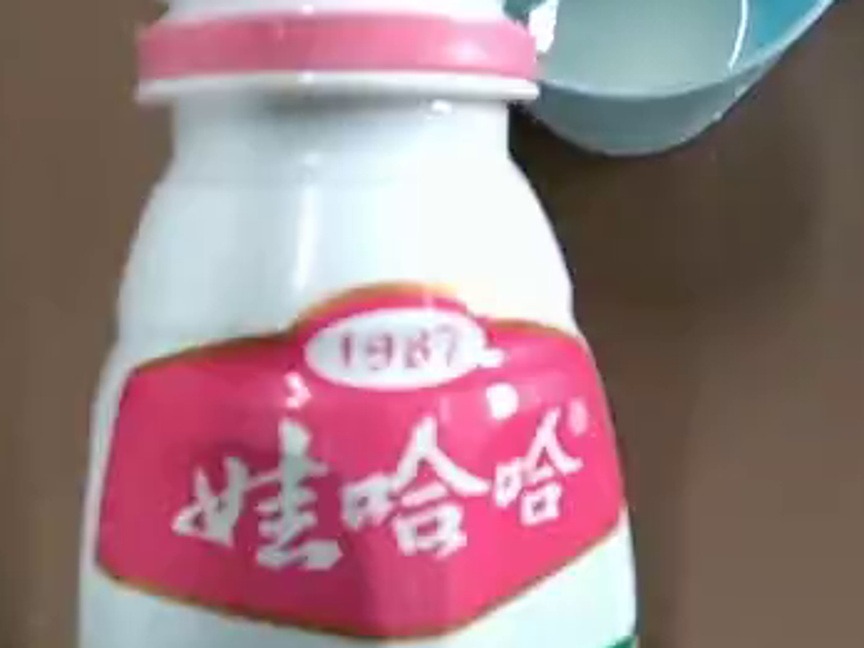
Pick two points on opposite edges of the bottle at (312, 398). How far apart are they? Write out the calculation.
Actual size ≈ 4.6 cm
Edges: (95, 398), (604, 398)
Size in the image = 604 - 95 = 509 px
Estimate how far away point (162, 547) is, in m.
0.078
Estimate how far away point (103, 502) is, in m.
0.082
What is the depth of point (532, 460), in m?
0.080
